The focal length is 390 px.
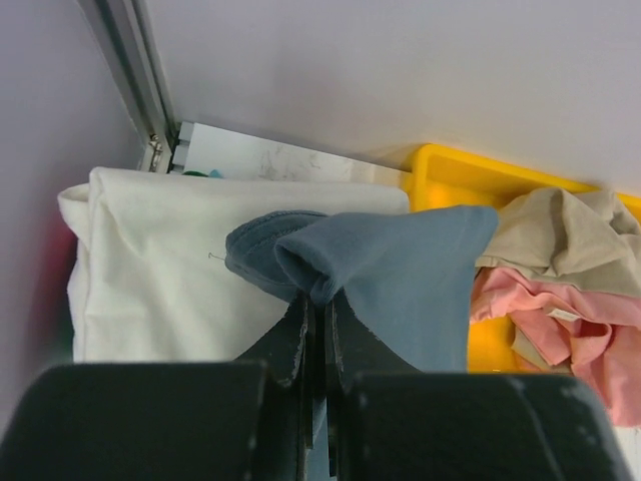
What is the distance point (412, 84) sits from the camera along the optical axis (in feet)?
1.067

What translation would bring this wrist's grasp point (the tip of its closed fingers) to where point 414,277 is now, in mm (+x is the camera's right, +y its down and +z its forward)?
(45, -2, 42)

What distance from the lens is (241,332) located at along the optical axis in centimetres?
26.2

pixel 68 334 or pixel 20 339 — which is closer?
pixel 20 339

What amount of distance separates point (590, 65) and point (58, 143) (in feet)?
1.205

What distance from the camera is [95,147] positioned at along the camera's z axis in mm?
309

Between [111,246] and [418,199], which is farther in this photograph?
[418,199]

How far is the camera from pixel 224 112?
404 millimetres

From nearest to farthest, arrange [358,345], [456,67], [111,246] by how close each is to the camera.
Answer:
[358,345] → [111,246] → [456,67]

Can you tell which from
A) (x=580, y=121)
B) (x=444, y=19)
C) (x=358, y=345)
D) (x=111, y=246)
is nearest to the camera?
(x=358, y=345)

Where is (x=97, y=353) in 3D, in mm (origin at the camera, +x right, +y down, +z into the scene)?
(-132, 64, 225)

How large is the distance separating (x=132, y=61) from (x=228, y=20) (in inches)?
3.51

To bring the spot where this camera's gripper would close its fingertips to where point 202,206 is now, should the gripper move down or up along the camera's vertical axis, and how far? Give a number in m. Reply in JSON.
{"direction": "up", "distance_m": 0.042}

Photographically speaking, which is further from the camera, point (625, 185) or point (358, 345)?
point (625, 185)

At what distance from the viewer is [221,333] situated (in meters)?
0.257

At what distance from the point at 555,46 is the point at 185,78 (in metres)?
0.299

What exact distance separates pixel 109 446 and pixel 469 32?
0.995 feet

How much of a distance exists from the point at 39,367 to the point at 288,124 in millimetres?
303

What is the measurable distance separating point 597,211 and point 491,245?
0.120m

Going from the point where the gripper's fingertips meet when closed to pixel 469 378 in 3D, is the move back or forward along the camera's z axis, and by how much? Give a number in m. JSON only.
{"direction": "back", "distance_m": 0.116}

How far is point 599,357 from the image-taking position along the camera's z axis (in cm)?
39.8

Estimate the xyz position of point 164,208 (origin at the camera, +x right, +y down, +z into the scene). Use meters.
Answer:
(-0.101, -0.021, 0.244)

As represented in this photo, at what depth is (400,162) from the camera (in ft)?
1.523

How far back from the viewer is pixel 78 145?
27.8cm

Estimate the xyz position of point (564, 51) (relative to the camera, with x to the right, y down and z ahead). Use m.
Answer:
(0.165, -0.132, 0.268)

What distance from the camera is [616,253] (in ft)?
1.248

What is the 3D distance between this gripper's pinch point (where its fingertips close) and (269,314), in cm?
13.1
